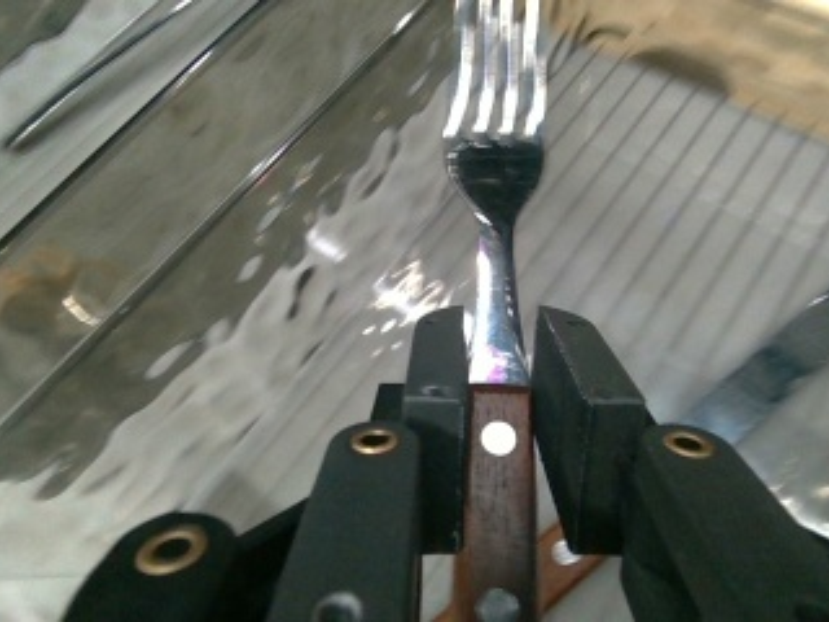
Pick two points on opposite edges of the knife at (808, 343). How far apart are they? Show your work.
True span ≈ 1.5 cm
Edge pixels: (791, 323), (826, 364)
Apparent span = sqrt((826 - 791)^2 + (364 - 323)^2) = 54 px
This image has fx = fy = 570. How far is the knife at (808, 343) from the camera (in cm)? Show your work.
Distance from the camera = focal length * true span / apparent span = 570 * 1.5 / 54 = 15.8 cm
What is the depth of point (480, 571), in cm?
7.3
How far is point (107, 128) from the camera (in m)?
0.237
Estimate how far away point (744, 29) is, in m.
0.189
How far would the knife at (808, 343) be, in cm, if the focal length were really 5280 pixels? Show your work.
Distance from the camera = focal length * true span / apparent span = 5280 * 1.5 / 54 = 146.7 cm
